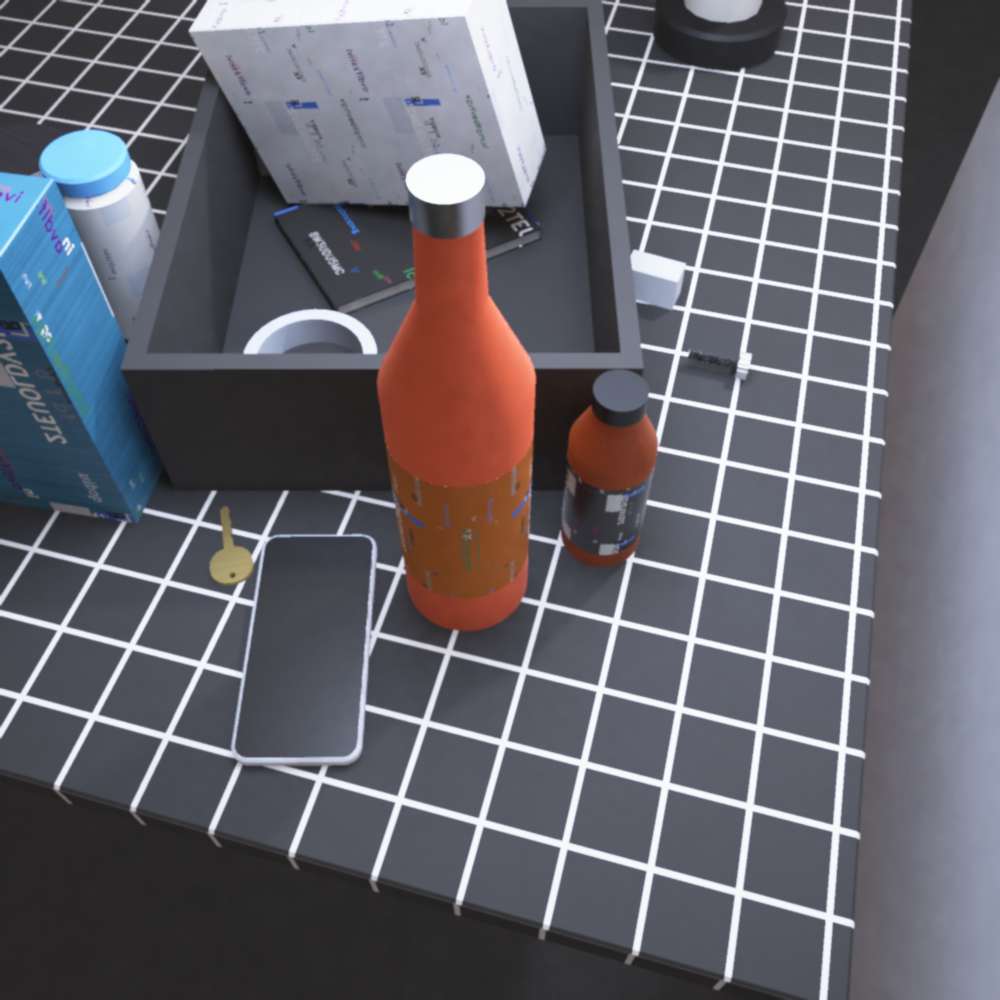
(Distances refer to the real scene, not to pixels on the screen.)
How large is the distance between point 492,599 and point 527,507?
0.230 feet

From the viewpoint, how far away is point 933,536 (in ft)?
3.23

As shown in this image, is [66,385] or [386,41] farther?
[386,41]

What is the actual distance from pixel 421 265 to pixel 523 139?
36.6 cm

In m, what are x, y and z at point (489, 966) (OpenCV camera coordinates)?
(-0.014, 0.605, 1.293)

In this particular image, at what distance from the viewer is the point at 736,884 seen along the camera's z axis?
52.4 cm

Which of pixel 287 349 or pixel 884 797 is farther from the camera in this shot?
pixel 884 797

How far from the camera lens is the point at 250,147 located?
2.698 feet

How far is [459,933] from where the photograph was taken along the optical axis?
131.6 cm

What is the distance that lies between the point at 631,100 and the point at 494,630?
22.21 inches

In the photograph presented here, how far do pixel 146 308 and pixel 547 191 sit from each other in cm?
38.1

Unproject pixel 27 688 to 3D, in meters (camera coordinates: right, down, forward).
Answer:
(-0.278, 0.111, 0.588)

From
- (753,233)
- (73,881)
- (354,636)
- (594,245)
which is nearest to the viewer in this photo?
(354,636)

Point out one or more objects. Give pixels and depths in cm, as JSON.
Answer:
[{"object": "bolt", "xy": [723, 361], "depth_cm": 72.0}, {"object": "bottle", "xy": [458, 414], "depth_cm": 45.0}]

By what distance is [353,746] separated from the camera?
559mm

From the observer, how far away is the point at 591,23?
0.78 meters

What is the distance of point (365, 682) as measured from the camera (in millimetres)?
582

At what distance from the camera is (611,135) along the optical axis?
0.70 m
